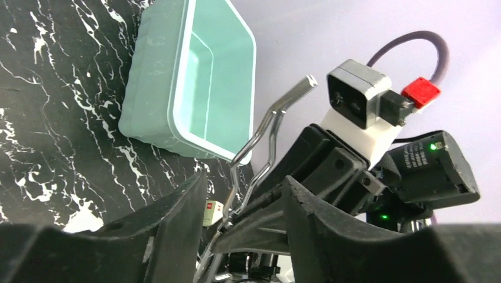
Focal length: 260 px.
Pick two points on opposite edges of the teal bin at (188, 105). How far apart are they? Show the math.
Actual span ≈ 23.6 cm
Edges: (129, 71), (254, 82)
Apparent span = √((254 − 129)² + (82 − 71)²) = 125 px
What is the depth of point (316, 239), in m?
0.069
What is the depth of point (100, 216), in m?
0.365
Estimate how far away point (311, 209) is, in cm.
8.8
